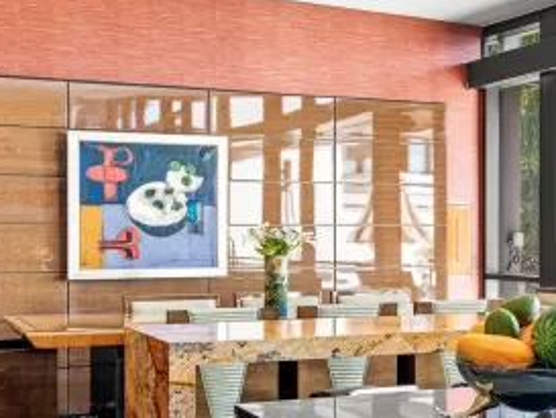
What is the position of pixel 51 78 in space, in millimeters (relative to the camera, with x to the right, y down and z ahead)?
(-1704, -989, 7472)

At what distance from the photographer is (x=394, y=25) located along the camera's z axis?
29.1 feet

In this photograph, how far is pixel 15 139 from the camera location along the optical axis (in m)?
7.25

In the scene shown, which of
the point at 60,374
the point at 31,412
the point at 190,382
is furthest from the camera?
the point at 60,374

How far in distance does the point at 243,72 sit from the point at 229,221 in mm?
1309

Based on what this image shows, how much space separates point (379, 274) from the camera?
8404 mm

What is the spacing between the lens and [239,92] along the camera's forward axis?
7.96 metres

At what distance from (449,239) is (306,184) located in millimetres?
1638

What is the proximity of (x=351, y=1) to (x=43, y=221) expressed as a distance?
327 cm

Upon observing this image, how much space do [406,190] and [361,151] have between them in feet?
1.88

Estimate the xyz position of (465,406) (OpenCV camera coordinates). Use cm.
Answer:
(45, 48, 226)

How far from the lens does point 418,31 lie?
8.95 m

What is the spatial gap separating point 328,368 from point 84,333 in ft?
4.38

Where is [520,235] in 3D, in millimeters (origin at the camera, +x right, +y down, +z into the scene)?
(2254, 246, 8708)

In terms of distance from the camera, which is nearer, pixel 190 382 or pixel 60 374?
pixel 190 382

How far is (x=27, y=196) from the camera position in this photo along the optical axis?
7274 millimetres

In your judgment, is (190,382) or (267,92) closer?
(190,382)

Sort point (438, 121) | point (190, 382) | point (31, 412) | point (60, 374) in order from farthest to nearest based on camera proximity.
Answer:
point (438, 121)
point (60, 374)
point (31, 412)
point (190, 382)

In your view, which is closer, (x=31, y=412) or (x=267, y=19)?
(x=31, y=412)

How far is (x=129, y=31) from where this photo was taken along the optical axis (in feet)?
25.8

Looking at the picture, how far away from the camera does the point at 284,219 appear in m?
8.03

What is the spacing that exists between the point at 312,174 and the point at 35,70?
236 centimetres

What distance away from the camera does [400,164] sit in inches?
335
